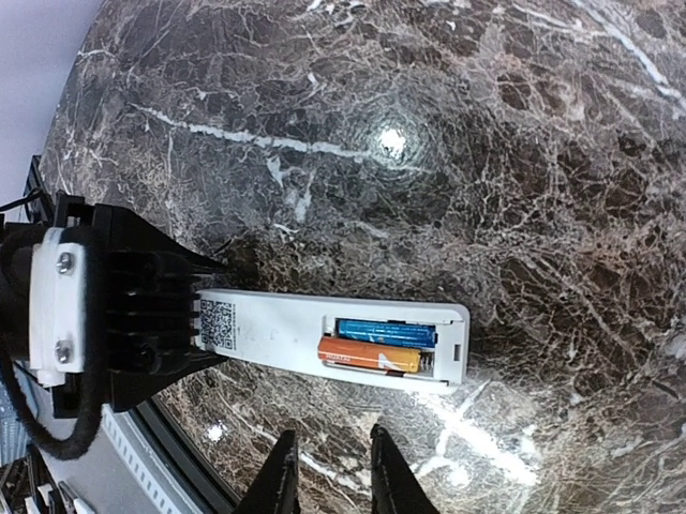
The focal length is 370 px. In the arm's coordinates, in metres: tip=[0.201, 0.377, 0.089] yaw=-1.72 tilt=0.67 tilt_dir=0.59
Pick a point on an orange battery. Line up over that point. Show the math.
Orange battery: pixel (337, 350)
Where the gripper would land: (398, 387)
Gap right in the picture ≈ -0.026 m
Gap up in the picture ≈ 0.014 m
Picture right, in the arm's axes = (cos(yaw), sin(yaw)) = (cos(-1.72), sin(-1.72)) = (-0.149, -0.989)
Picture up, in the arm's axes = (-sin(yaw), cos(yaw)) = (0.989, -0.149)
Move = gap right × picture right + gap up × picture up = -0.026 × (-0.149, -0.989) + 0.014 × (0.989, -0.149) = (0.018, 0.024) m
Target = tip + move = (0.201, 0.377) + (0.018, 0.024) = (0.219, 0.401) m
Distance to move = √(0.018² + 0.024²) = 0.030 m
Lined up to begin with (within 0.02 m)? 0.030 ≥ 0.02, so no
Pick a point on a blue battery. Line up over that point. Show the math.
Blue battery: pixel (397, 334)
Where the gripper would land: (398, 387)
Gap right in the picture ≈ -0.001 m
Gap up in the picture ≈ 0.022 m
Picture right, in the arm's axes = (cos(yaw), sin(yaw)) = (cos(-1.72), sin(-1.72)) = (-0.149, -0.989)
Picture up, in the arm's axes = (-sin(yaw), cos(yaw)) = (0.989, -0.149)
Move = gap right × picture right + gap up × picture up = -0.001 × (-0.149, -0.989) + 0.022 × (0.989, -0.149) = (0.022, -0.002) m
Target = tip + move = (0.201, 0.377) + (0.022, -0.002) = (0.223, 0.375) m
Distance to move = √(0.022² + (-0.002)²) = 0.022 m
Lined up to begin with (within 0.02 m)? 0.022 ≥ 0.02, so no
